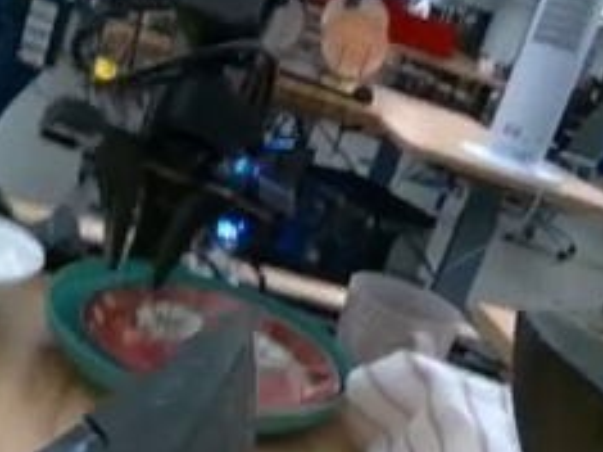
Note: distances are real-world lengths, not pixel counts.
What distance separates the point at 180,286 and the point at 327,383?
17.7 cm

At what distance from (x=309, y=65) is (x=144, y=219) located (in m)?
1.76

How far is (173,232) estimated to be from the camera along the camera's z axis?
59.3 cm

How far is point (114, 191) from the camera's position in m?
0.57

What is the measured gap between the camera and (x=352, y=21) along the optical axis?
235.6 cm

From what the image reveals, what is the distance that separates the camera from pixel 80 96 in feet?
1.75

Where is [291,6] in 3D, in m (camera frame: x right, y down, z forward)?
(-0.007, -0.146, 0.554)

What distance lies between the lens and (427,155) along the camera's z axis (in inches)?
78.95

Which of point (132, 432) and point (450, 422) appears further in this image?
point (450, 422)

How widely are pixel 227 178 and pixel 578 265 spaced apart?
178.49 inches

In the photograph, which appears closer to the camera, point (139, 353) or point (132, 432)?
point (132, 432)

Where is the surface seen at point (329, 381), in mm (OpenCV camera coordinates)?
(21, 118, 642)

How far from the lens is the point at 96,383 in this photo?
1.952 feet

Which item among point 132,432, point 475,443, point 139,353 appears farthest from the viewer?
point 139,353

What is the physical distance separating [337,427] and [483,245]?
1.77 metres

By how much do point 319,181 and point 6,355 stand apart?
2.04 metres

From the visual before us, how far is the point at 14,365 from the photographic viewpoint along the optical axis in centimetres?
58.0

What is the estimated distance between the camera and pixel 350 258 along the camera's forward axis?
2564 millimetres

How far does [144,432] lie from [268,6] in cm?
47.7

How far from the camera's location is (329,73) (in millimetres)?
2322

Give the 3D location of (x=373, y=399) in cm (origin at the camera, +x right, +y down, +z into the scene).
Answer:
(5.0, 12.2, 59.0)

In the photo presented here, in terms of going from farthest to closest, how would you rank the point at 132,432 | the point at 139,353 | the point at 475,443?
the point at 139,353 → the point at 475,443 → the point at 132,432
